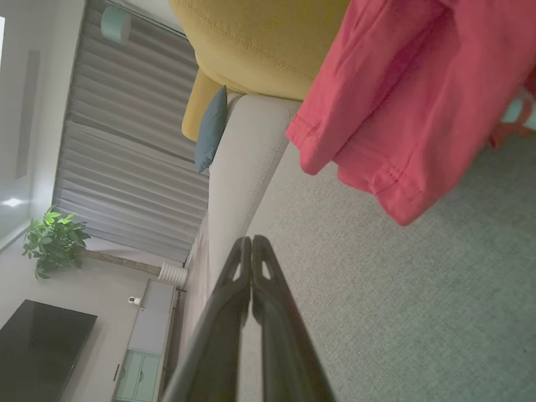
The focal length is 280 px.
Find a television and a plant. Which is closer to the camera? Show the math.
Television: pixel (21, 370), depth ~ 215.0 cm
Plant: pixel (56, 236), depth ~ 322.2 cm
Depths: 215.0 < 322.2
Answer: television
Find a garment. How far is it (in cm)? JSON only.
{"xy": [430, 62], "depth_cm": 11.2}
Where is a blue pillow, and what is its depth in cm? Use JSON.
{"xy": [212, 126], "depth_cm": 169.8}
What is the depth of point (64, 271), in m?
3.306
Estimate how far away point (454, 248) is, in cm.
14.0
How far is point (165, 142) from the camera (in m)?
3.700
